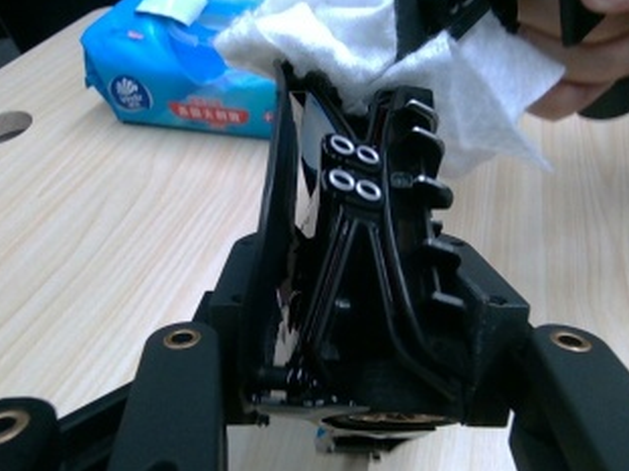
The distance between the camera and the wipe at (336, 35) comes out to 0.091 m.
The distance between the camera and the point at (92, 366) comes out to 0.207 m.
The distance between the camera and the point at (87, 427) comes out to 0.062 m.
